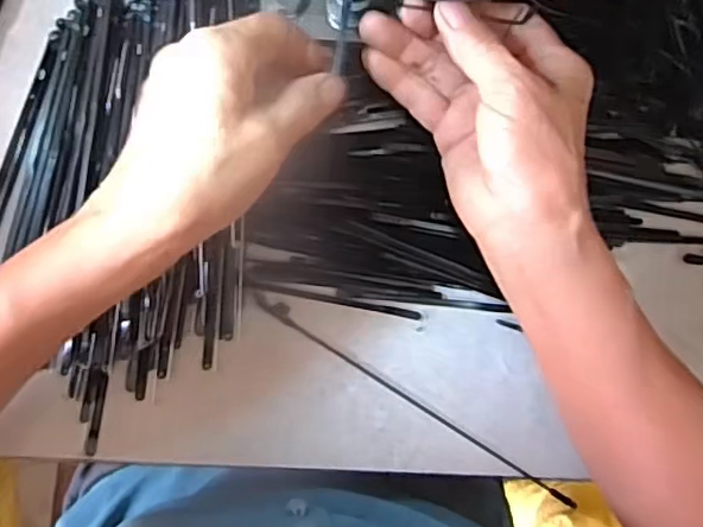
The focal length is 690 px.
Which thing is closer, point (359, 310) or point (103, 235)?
point (103, 235)

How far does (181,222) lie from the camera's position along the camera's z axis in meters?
0.24

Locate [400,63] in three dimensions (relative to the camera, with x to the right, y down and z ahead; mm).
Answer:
(23, -91, 318)

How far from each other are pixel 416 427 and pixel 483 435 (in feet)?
0.12

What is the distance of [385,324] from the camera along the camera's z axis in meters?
0.36

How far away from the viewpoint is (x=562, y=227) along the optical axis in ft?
0.93

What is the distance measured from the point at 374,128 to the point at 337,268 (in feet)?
0.24

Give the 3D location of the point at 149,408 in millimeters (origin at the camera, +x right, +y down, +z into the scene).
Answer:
(-100, 72, 340)

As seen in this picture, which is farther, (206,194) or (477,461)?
(477,461)

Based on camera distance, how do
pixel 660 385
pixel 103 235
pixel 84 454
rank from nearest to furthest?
pixel 103 235, pixel 660 385, pixel 84 454

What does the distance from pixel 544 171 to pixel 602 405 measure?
0.355 feet

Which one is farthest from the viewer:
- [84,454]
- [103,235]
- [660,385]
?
[84,454]

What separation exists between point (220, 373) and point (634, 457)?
0.20 m

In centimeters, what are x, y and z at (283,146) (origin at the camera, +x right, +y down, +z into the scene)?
(-2.6, -4.4, 26.2)

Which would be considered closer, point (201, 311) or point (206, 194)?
point (206, 194)

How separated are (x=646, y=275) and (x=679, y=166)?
0.06 meters

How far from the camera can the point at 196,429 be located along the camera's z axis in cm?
34.5

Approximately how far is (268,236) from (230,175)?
0.11 meters

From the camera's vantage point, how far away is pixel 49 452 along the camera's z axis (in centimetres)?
32.8

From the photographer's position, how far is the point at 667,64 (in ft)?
1.17

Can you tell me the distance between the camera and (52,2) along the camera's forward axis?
0.35m

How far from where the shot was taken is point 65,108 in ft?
1.12

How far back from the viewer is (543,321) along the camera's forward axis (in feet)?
1.00
